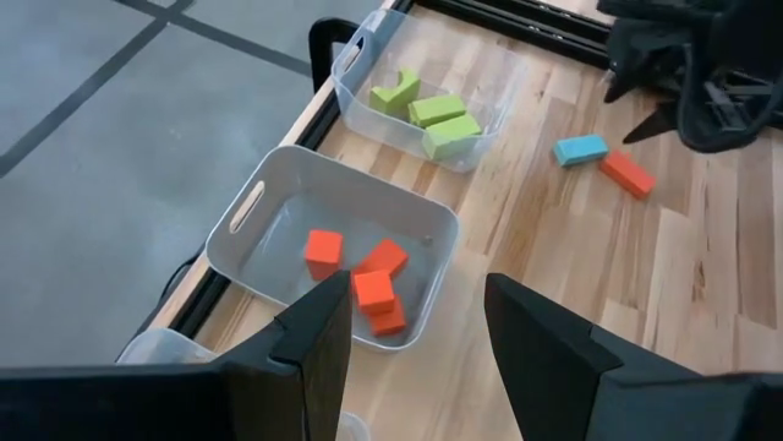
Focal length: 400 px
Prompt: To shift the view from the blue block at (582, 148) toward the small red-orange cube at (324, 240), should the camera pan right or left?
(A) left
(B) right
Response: A

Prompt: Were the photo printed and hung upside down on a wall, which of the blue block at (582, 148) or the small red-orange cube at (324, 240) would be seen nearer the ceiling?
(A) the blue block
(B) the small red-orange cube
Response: B

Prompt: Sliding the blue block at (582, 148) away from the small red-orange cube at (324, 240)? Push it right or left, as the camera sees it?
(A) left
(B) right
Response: B

